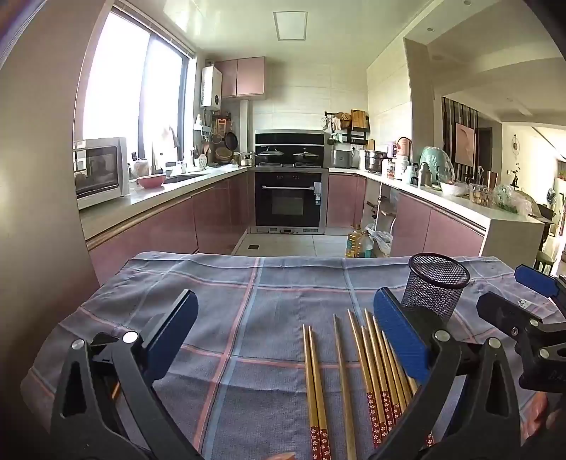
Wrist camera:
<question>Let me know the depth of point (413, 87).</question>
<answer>It's 137.4 centimeters away.</answer>
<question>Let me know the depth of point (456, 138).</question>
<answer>It's 252.3 centimeters away.</answer>
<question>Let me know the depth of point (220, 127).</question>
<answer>It's 252.6 centimeters away.</answer>
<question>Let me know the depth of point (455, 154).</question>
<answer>It's 264.0 centimeters away.</answer>
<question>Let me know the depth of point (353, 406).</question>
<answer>It's 14.9 centimeters away.</answer>
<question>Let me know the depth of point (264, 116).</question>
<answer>It's 266.2 centimeters away.</answer>
